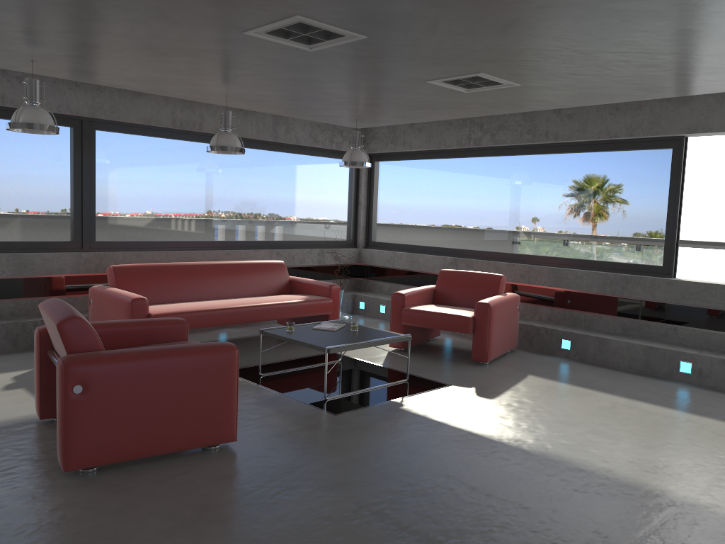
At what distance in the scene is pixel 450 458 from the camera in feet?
13.1

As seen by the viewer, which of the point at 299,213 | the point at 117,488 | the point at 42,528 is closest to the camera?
the point at 42,528

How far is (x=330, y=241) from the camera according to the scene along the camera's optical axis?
380 inches

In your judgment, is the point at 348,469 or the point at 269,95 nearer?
the point at 348,469

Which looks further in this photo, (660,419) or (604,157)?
(604,157)

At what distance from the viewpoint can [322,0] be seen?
3.33 meters

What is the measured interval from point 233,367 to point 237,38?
2.15m

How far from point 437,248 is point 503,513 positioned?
5959 millimetres

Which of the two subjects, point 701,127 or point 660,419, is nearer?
point 660,419

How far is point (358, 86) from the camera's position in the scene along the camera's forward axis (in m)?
5.57

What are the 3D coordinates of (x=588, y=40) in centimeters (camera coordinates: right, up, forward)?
(139, 143, 386)

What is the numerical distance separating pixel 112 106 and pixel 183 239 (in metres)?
1.80

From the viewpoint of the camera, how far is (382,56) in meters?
4.46

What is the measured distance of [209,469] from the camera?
12.1 feet

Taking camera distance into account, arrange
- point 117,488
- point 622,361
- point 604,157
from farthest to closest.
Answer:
point 604,157 > point 622,361 > point 117,488

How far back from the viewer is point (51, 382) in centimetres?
428

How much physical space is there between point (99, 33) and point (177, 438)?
8.81ft

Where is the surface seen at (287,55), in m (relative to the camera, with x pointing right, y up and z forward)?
(-0.54, 1.57, 4.55)

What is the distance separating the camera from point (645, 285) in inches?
267

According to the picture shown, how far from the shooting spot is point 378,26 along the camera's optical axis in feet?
12.3

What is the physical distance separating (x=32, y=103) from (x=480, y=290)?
15.9 feet

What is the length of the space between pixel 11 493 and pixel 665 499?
3534 millimetres

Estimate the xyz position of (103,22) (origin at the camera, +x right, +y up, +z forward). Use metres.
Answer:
(-1.61, 1.55, 3.89)
